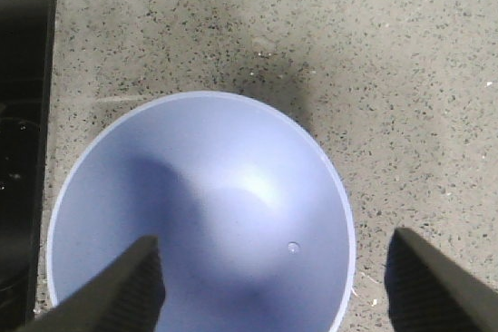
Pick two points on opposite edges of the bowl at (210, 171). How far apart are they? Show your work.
Real size ≈ 14.7 cm
Opposite edges: (49, 231), (354, 231)
Size in pixels = 354 − 49 = 305 px
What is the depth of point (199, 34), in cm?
31.1
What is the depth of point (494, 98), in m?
0.277
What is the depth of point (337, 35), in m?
0.299
